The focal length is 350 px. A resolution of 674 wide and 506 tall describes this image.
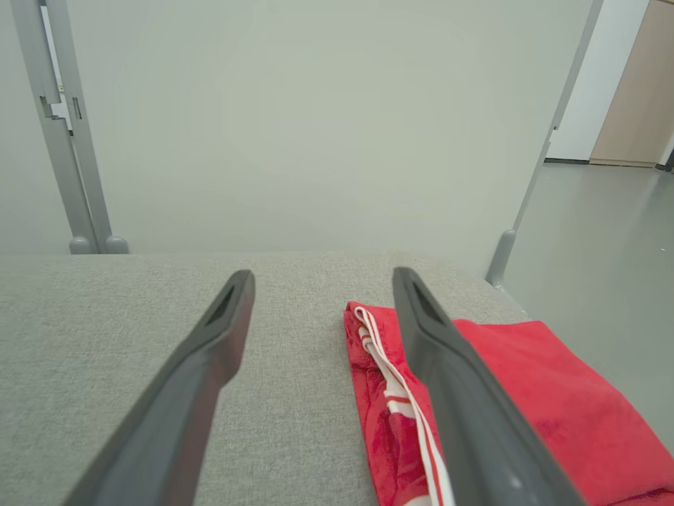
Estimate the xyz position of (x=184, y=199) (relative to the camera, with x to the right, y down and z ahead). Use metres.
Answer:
(-0.306, -0.107, 0.674)

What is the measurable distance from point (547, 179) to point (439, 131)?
94.27 inches

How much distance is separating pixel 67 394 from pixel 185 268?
0.174m

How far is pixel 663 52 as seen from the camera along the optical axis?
111.99 inches

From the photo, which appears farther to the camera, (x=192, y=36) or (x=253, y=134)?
(x=253, y=134)

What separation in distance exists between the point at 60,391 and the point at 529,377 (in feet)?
1.030

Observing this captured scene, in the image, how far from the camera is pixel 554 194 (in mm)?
2407

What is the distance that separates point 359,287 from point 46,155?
61.8cm

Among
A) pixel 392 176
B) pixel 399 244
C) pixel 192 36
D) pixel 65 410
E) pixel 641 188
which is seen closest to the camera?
pixel 65 410

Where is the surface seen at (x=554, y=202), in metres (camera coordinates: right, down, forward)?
(1.360, -0.315, 2.249)

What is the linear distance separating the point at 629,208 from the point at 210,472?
113.44 inches

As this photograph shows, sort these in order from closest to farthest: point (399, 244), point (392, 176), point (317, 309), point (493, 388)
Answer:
1. point (493, 388)
2. point (317, 309)
3. point (392, 176)
4. point (399, 244)

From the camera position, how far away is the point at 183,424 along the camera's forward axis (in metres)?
0.060

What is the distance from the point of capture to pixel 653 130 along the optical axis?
10.603 ft

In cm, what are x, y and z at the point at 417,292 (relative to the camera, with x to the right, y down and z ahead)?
(2.2, 1.1, 9.6)

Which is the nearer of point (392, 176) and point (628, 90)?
point (392, 176)

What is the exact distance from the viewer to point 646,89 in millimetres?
2989

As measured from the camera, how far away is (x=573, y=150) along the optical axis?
3.138 m

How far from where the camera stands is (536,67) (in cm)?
73.6

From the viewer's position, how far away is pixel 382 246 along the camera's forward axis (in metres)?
0.853

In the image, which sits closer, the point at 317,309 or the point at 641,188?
the point at 317,309

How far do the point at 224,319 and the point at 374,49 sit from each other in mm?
683

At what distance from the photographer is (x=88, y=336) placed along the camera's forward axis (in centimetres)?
25.2
